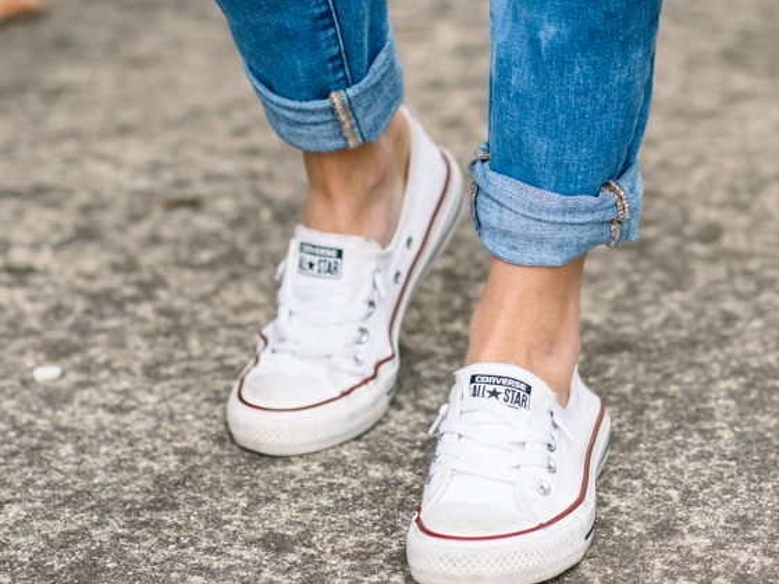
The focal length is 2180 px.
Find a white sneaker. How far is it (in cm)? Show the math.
Location: (344, 319)
Endpoints: (262, 451), (444, 150)
Size in the image = √((444 − 262)² + (451 − 150)²) = 352 px
Actual size ≈ 22.0 cm
Depth = focal length × actual size / size in the image = 2180 × 22.0 / 352 = 136.2 cm
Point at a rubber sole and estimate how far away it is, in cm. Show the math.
Location: (367, 395)
Endpoints: (280, 456), (462, 181)
Size in the image = √((462 − 280)² + (456 − 181)²) = 330 px
Actual size ≈ 20.1 cm
Depth = focal length × actual size / size in the image = 2180 × 20.1 / 330 = 132.8 cm
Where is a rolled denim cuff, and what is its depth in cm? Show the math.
Location: (550, 214)
Endpoints: (470, 209), (639, 220)
Size in the image = √((639 − 470)² + (220 − 209)²) = 169 px
Actual size ≈ 9.7 cm
Depth = focal length × actual size / size in the image = 2180 × 9.7 / 169 = 125.1 cm
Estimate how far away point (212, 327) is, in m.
1.471
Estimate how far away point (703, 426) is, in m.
1.342
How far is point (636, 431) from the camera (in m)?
1.341
